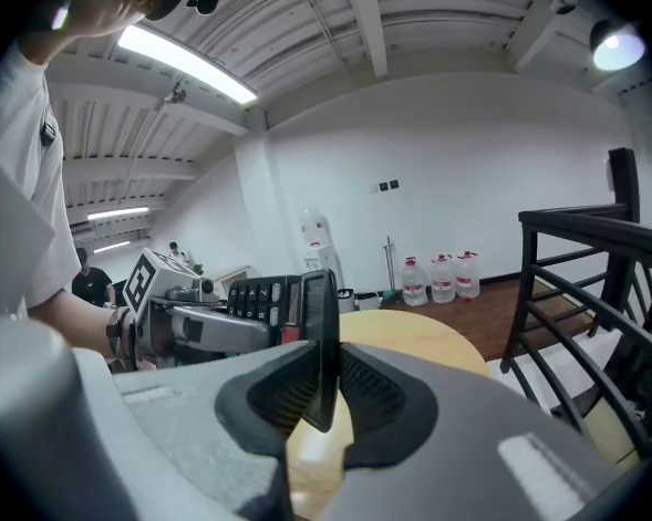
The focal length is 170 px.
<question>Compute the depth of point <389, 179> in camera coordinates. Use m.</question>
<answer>1.688 metres.</answer>
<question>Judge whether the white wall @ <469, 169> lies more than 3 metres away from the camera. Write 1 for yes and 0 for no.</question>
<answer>0</answer>
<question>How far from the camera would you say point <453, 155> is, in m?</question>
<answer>1.385 metres.</answer>
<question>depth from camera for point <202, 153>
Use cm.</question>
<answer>237.2 centimetres.</answer>
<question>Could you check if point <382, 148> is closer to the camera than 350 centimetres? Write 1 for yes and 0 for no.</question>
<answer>1</answer>
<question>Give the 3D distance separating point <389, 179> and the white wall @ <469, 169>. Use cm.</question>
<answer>93.5 centimetres.</answer>
